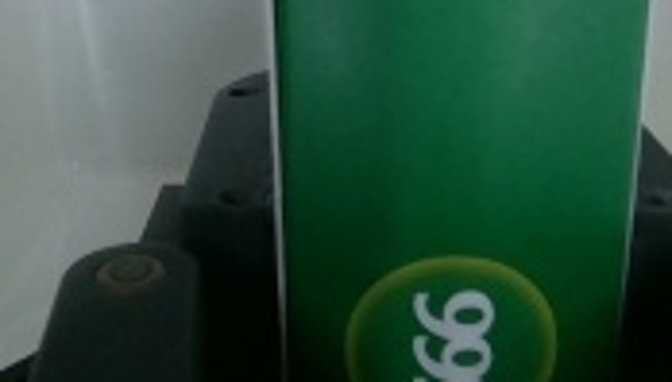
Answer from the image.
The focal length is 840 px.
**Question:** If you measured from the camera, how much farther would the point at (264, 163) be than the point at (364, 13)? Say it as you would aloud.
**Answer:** three centimetres

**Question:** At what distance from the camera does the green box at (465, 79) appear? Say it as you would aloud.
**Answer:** seven centimetres

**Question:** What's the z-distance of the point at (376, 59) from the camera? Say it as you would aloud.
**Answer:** seven centimetres

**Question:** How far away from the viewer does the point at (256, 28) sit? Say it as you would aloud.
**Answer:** twenty-six centimetres

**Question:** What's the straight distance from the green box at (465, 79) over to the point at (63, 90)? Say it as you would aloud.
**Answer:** twenty-one centimetres

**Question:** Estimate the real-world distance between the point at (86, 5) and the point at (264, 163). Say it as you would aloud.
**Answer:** eighteen centimetres

